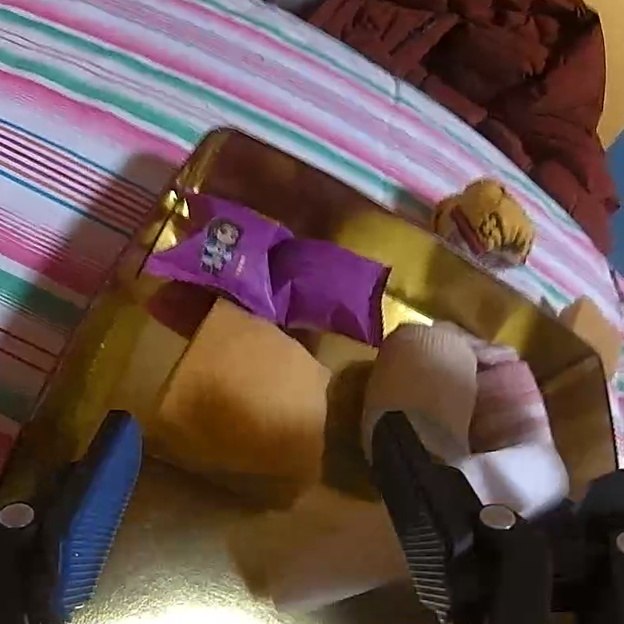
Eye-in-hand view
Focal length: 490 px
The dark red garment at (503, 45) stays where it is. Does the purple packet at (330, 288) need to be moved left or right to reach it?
Right
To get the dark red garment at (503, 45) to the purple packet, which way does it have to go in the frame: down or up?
Down
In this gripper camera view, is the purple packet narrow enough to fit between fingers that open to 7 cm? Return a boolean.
True
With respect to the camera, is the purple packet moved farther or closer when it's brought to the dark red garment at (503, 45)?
Farther
